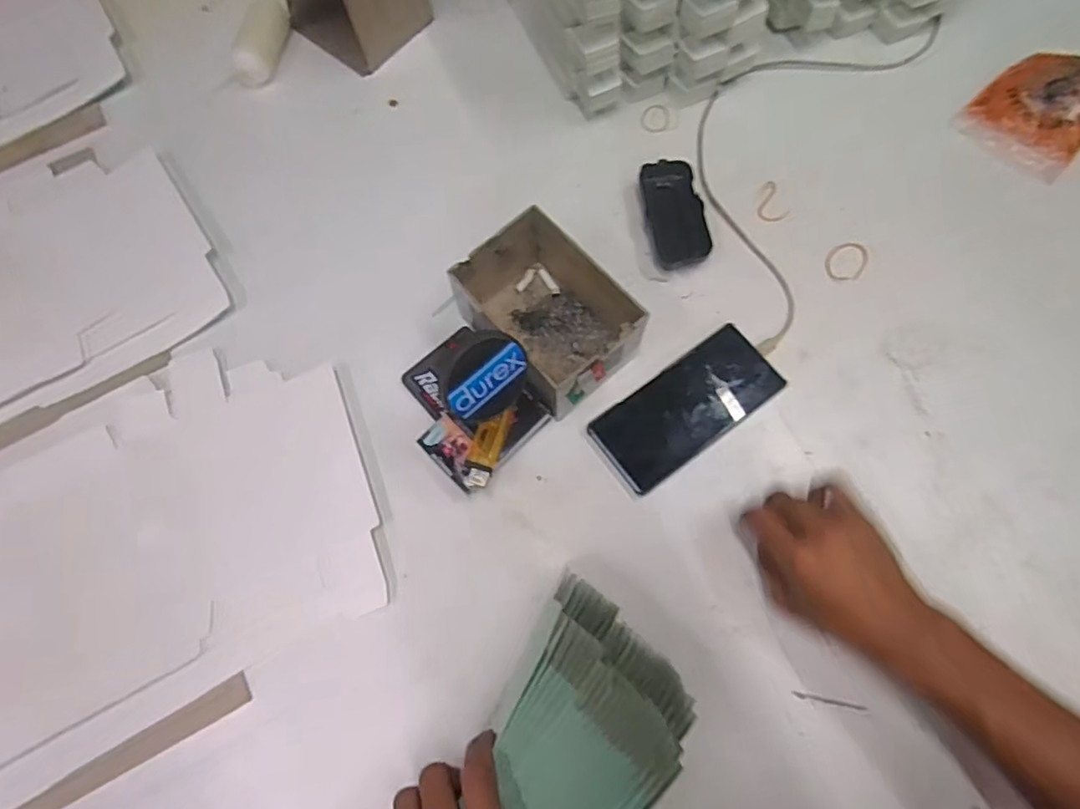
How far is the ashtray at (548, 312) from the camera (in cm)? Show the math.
Opposite edges: (485, 240), (609, 376)
Physical size across the view ≈ 15.6 cm
Size in pixels = √((609 - 485)² + (376 - 240)²) = 184 px
Focal length ≈ 600 px
Depth = focal length × physical size / size in pixels = 600 × 15.6 / 184 = 50.9 cm
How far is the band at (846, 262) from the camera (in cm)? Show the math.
Opposite edges: (824, 261), (868, 261)
Physical size across the view ≈ 4.1 cm
Size in pixels = 868 - 824 = 44 px
Depth = focal length × physical size / size in pixels = 600 × 4.1 / 44 = 55.9 cm
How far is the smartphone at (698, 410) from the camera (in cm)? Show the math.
Opposite edges: (611, 464), (760, 352)
Physical size across the view ≈ 16.0 cm
Size in pixels = √((760 - 611)² + (464 - 352)²) = 186 px
Depth = focal length × physical size / size in pixels = 600 × 16.0 / 186 = 51.6 cm
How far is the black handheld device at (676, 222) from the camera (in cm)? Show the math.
Opposite edges: (660, 160), (686, 267)
Physical size across the view ≈ 10.4 cm
Size in pixels = √((686 - 660)² + (267 - 160)²) = 110 px
Depth = focal length × physical size / size in pixels = 600 × 10.4 / 110 = 56.7 cm
